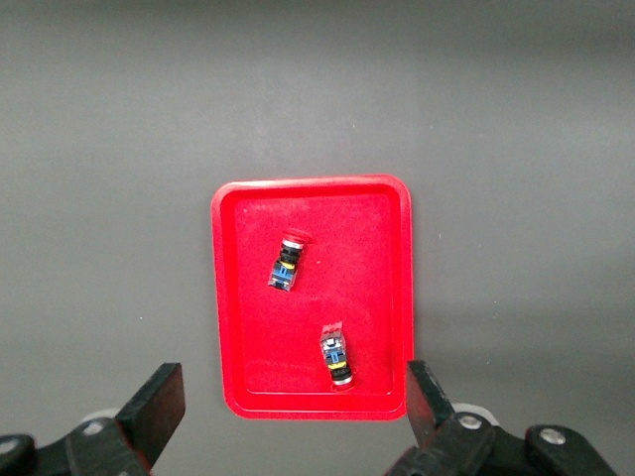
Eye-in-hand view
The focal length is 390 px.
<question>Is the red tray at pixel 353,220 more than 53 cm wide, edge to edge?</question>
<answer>No</answer>
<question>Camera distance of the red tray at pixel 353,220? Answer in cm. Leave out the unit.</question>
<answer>52.6</answer>
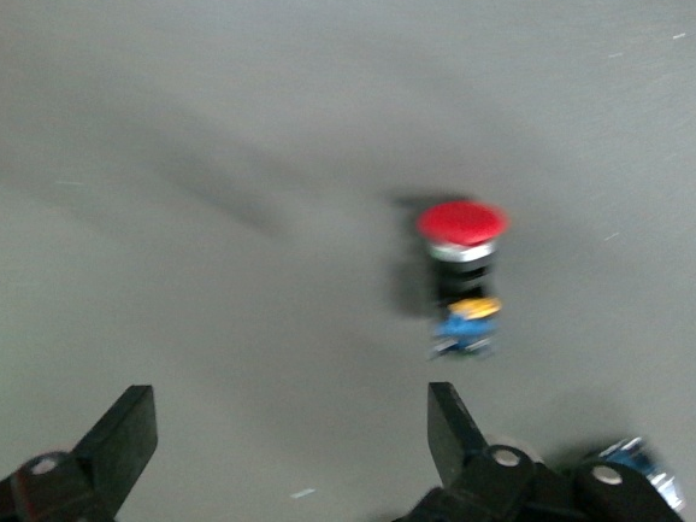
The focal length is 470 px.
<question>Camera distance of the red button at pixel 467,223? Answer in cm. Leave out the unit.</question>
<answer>22.0</answer>
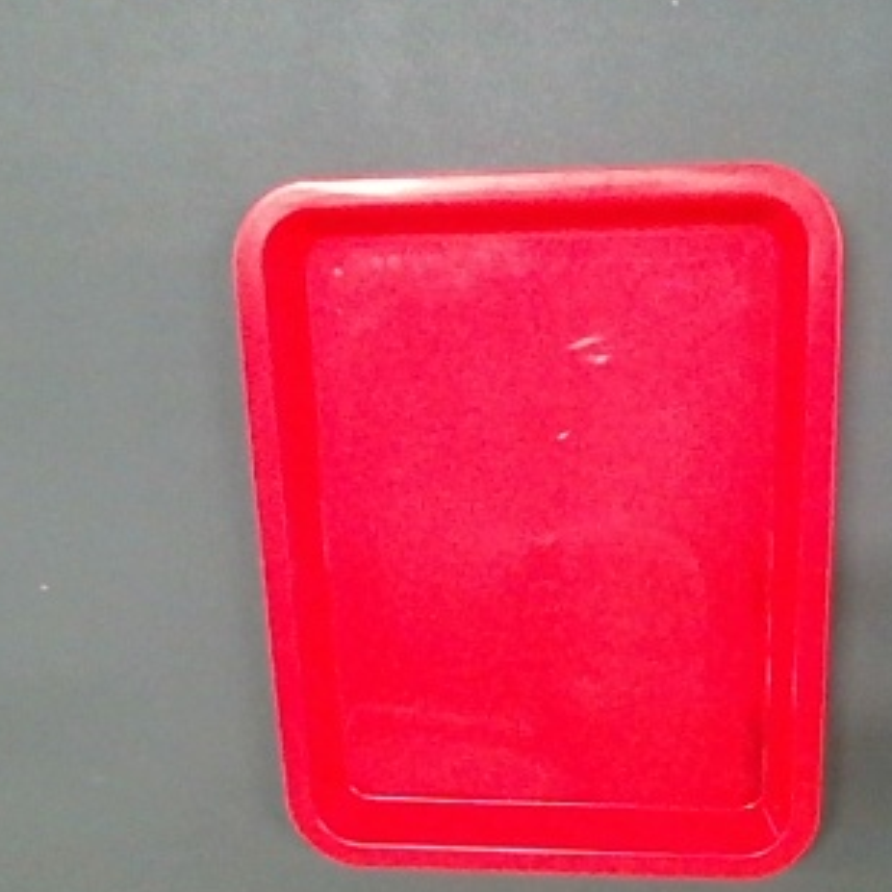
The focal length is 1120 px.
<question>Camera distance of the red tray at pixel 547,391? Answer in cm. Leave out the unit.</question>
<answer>52.1</answer>
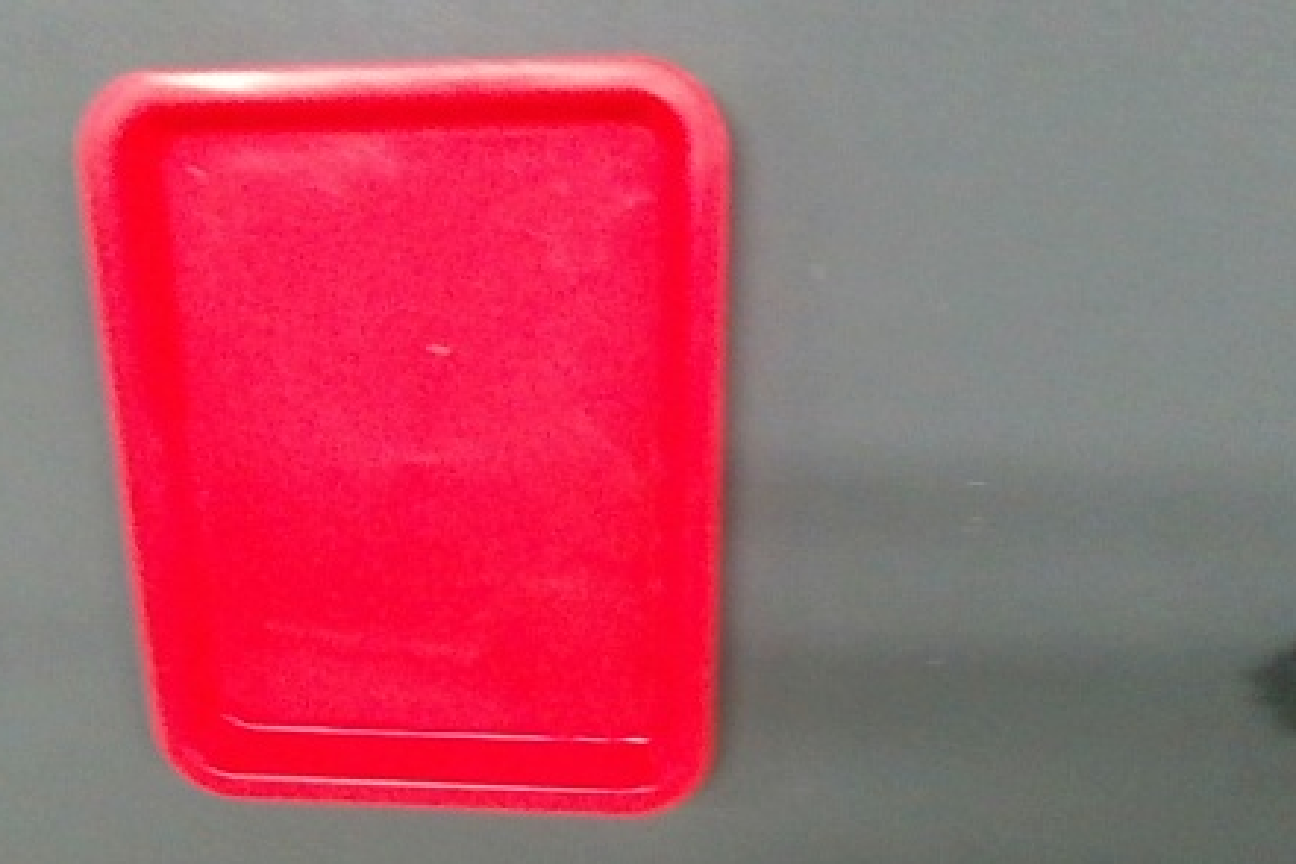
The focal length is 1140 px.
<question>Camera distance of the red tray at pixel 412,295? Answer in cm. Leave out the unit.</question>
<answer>49.7</answer>
